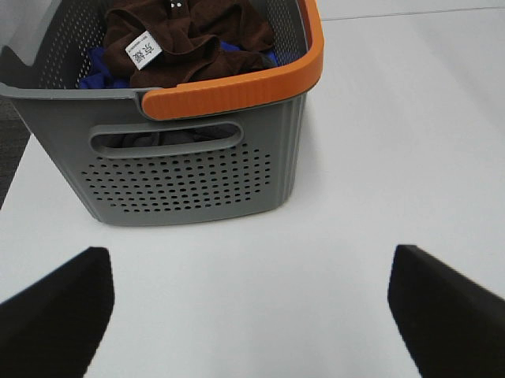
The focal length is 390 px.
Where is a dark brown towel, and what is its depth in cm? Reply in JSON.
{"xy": [190, 40], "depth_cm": 43.3}
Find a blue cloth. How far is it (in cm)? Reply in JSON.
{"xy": [99, 68], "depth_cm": 48.2}
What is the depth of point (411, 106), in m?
0.55
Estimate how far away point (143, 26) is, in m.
0.43
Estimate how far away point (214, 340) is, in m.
0.35
